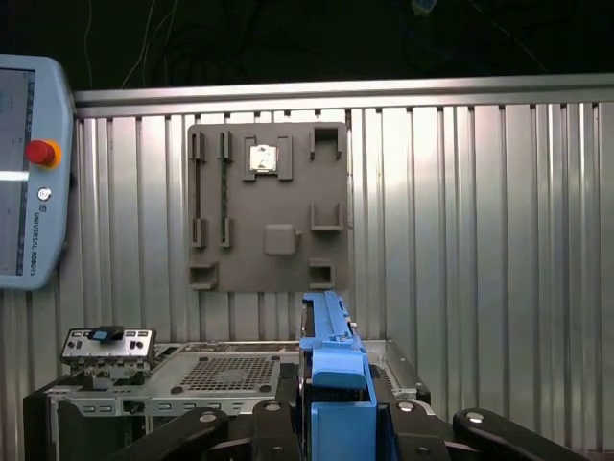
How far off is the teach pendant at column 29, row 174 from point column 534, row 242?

Approx. 64.7 centimetres

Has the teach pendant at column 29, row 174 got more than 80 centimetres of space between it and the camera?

Nope

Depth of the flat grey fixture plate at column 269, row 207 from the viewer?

Approx. 48.7 centimetres

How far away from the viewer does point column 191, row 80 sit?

Approx. 132.8 centimetres

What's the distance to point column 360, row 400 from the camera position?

Approx. 12.8 centimetres

